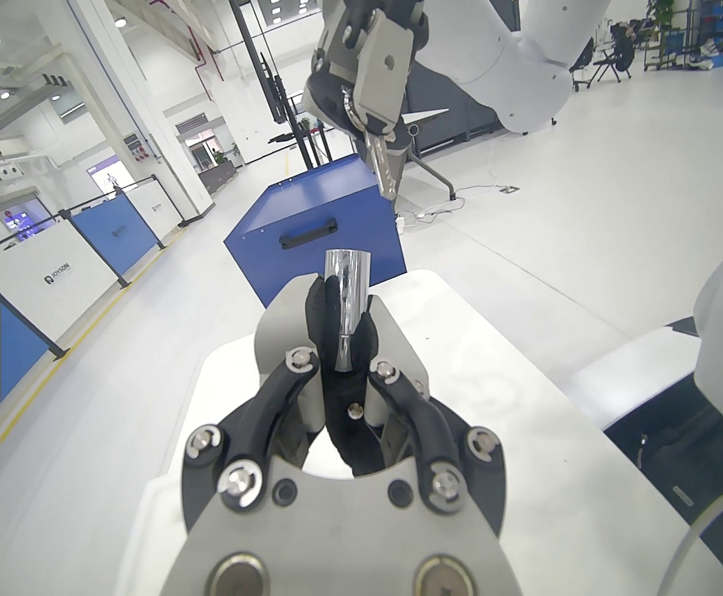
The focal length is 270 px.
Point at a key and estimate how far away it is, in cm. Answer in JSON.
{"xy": [380, 163], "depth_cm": 12.1}
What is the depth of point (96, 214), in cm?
359.8
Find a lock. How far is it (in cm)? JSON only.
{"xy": [347, 308], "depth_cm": 11.3}
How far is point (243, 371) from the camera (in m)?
0.58
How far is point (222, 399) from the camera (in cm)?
53.1
